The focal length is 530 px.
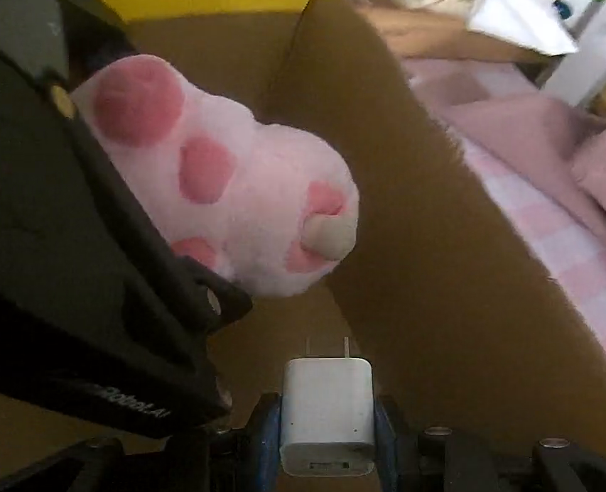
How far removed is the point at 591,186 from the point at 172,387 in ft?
1.014

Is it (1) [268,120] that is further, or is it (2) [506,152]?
(2) [506,152]

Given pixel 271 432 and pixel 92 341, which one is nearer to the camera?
pixel 92 341

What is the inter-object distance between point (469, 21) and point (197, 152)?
0.209 metres

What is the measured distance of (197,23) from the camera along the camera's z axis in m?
0.196

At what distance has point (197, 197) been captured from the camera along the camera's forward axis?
0.138m

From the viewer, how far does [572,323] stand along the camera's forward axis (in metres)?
0.135

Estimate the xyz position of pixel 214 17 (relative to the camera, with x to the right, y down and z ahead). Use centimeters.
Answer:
(-3.6, -9.2, 19.7)

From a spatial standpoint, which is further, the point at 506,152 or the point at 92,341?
the point at 506,152

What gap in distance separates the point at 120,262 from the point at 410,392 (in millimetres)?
154

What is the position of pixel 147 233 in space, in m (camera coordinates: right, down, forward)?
(-0.030, -0.003, 0.100)

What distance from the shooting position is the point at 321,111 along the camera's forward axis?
22.0cm

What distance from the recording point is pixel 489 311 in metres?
0.161

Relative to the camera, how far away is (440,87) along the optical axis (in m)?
0.373

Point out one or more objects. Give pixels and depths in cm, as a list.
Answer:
- white charger plug (328,419): 12.2 cm

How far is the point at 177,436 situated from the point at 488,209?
4.39 inches

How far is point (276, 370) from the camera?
222 mm

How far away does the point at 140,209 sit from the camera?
103 millimetres
